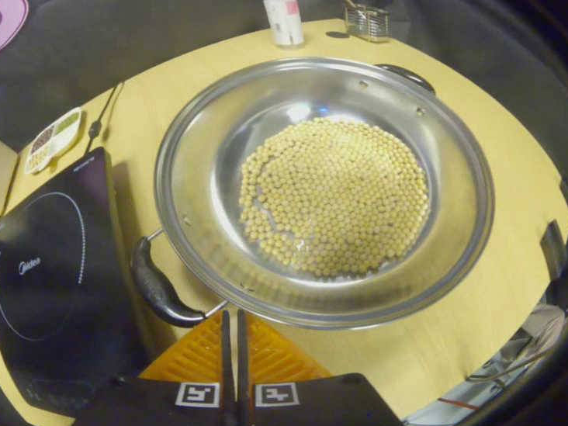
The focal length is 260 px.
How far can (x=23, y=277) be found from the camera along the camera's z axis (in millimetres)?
150

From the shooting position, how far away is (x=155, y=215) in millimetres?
250

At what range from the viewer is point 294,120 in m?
0.257

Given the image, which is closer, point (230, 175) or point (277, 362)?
point (277, 362)

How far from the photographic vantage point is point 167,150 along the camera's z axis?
19.0 centimetres

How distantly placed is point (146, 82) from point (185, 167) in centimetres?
38.5

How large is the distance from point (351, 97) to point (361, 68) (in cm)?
4.2

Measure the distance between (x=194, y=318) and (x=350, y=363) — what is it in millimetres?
136

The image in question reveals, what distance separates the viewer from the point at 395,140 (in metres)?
0.240

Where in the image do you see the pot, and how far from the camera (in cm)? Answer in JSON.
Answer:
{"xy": [323, 189], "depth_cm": 22.7}

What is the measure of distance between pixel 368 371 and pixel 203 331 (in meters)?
0.152

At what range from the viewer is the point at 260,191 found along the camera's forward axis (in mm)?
231

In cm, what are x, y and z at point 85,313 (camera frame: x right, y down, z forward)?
(-15.8, 9.9, 14.0)

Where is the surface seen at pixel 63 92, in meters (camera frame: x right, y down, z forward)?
(-0.484, -0.326, 0.332)

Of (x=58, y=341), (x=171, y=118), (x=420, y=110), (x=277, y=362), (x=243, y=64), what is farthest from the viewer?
(x=243, y=64)

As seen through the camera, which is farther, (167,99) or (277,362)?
(167,99)

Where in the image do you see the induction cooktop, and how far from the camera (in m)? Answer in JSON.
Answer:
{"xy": [53, 275], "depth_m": 0.155}

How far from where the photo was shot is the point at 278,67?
22.2cm

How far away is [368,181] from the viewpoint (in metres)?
0.228
